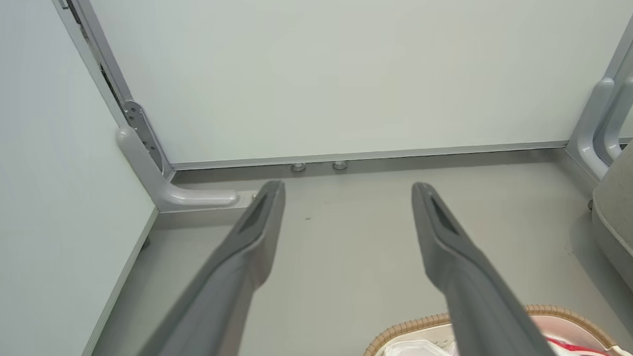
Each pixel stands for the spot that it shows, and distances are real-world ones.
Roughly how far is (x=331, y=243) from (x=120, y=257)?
0.36m

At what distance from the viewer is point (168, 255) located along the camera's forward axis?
0.65m

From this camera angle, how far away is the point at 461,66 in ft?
1.92

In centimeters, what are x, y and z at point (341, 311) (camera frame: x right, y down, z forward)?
(4.3, 22.3, 53.0)

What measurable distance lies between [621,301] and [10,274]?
0.86 m

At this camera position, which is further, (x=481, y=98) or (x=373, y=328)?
(x=481, y=98)

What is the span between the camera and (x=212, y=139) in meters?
0.69

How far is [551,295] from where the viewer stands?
0.51 metres

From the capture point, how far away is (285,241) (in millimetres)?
646

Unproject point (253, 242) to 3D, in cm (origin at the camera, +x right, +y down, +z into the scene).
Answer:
(-1.6, 1.6, 8.2)

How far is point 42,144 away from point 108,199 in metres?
0.13

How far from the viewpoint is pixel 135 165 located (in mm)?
554

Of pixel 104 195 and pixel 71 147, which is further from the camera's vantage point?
pixel 104 195

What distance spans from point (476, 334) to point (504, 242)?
64.0 centimetres

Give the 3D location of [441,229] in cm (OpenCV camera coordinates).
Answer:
(3.3, 1.4, 8.3)

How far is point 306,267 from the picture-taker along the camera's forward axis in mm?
598

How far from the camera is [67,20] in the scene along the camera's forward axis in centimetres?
42.4

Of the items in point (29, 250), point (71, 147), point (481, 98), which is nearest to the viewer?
point (29, 250)

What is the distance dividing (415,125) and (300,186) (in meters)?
0.30

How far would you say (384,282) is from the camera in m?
0.56

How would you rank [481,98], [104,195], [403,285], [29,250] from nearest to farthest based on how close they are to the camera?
1. [29,250]
2. [104,195]
3. [403,285]
4. [481,98]

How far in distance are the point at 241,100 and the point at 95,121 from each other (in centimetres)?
24.2

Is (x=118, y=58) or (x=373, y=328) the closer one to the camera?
(x=373, y=328)
